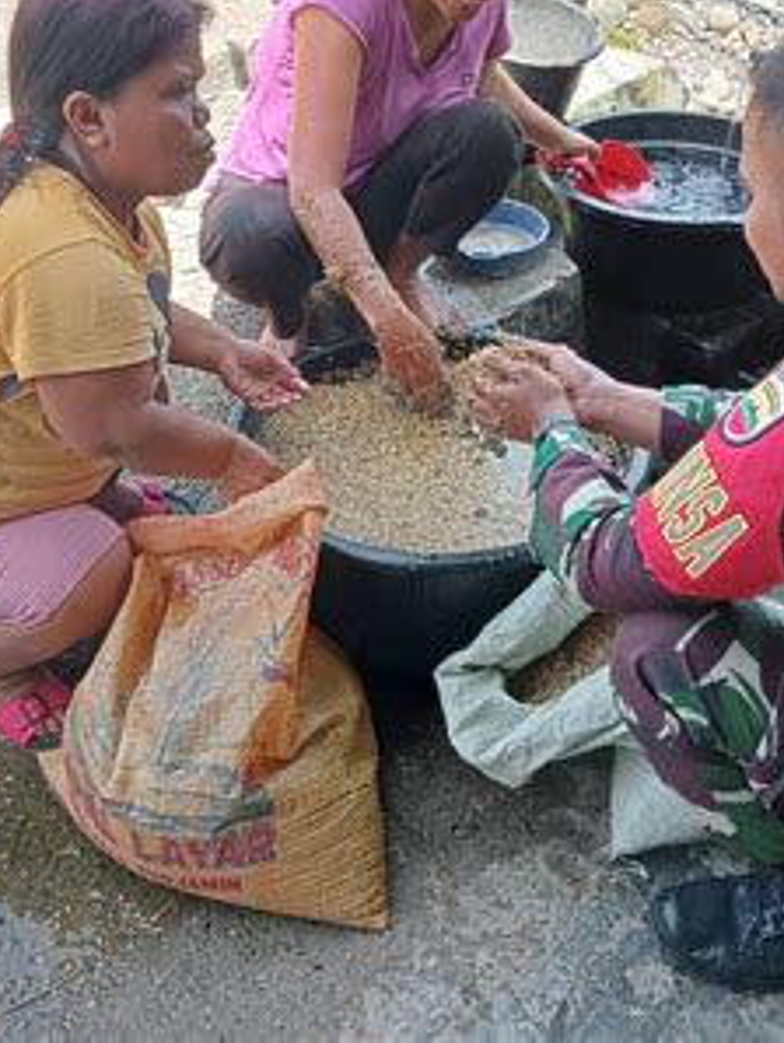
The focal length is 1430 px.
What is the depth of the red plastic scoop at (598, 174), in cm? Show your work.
Edges: (562, 183), (647, 159)
Actual size ≈ 19.4 cm
Apparent size = sqrt((647 - 562)^2 + (183 - 159)^2) = 88 px
Depth = focal length * actual size / apparent size = 1430 * 19.4 / 88 = 315.2 cm
